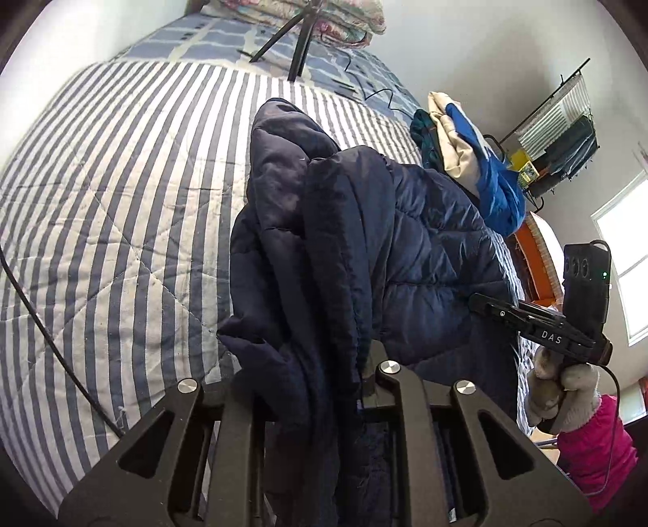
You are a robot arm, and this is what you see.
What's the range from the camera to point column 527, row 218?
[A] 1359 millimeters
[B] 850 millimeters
A
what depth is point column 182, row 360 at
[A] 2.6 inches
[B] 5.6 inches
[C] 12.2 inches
B
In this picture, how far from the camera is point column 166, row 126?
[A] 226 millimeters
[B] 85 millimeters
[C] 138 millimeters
A
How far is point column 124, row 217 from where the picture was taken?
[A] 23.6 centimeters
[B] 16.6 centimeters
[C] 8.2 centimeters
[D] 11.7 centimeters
B
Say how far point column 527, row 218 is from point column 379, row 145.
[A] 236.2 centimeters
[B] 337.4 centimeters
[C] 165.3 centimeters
C
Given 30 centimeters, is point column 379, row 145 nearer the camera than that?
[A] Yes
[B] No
B
